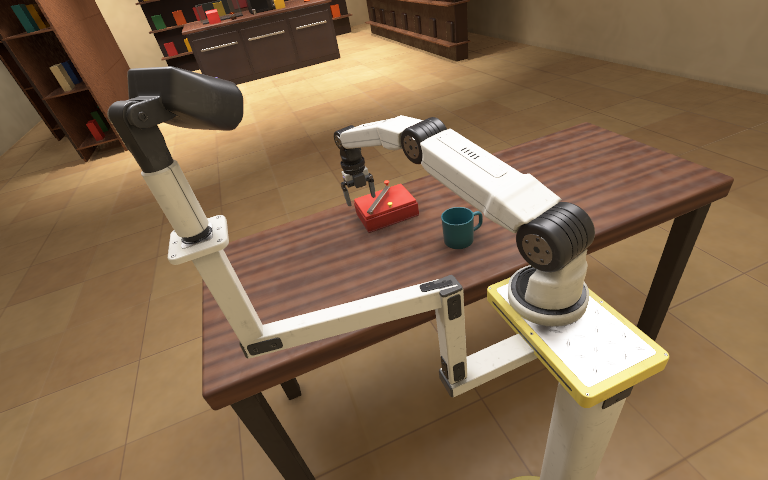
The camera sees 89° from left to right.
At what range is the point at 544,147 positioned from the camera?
1525 millimetres

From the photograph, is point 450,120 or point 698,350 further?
point 450,120

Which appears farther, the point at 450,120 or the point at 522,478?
the point at 450,120

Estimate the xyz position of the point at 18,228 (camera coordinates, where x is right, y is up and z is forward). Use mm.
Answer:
(-3421, 108, 3670)

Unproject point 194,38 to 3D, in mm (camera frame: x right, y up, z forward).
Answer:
(-3036, 3228, 6282)

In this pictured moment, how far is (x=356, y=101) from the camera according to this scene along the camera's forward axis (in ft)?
16.645

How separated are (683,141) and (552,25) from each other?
320.3 centimetres

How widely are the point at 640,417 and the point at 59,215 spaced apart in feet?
15.603

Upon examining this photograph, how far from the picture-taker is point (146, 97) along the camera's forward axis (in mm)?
346

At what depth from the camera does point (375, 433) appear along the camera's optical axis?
5.270 ft

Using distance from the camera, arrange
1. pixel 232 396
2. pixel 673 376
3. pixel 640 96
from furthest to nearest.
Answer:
pixel 640 96 → pixel 673 376 → pixel 232 396

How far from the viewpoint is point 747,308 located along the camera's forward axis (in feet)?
5.876

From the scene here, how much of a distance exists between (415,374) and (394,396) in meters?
0.140

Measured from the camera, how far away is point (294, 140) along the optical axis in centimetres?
433.2

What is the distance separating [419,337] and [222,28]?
256.24 inches

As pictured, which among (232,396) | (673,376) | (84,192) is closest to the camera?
(232,396)

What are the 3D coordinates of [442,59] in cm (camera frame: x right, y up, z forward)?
(90.1, 277.9, 603.7)

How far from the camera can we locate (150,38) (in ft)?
28.180

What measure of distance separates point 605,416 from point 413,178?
270.7cm

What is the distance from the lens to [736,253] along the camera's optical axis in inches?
81.03

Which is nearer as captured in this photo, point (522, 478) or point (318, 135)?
point (522, 478)

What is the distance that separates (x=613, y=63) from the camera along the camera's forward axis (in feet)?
15.332

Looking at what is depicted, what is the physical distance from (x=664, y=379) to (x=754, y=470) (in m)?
0.363
